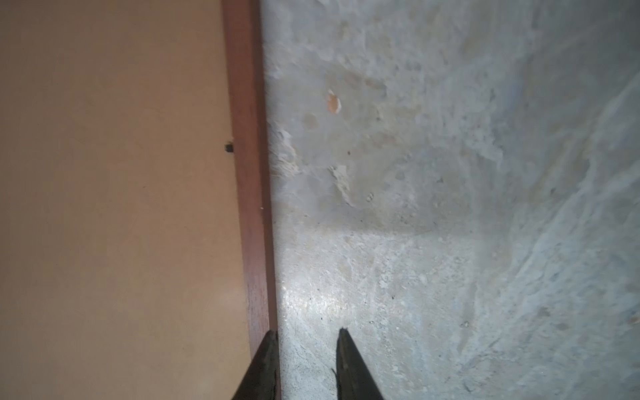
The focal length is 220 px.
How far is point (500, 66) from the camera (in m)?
0.110
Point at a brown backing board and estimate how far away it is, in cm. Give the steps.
Location: (245, 43)
Endpoints: (236, 178), (269, 176)
Apparent span = sqrt((269 - 236)^2 + (178 - 176)^2) = 33 px
Real span ≈ 1.9 cm
Distance = focal length * real span / apparent span = 220 * 1.9 / 33 = 12.7 cm
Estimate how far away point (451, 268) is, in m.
0.134
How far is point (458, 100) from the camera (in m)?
0.116
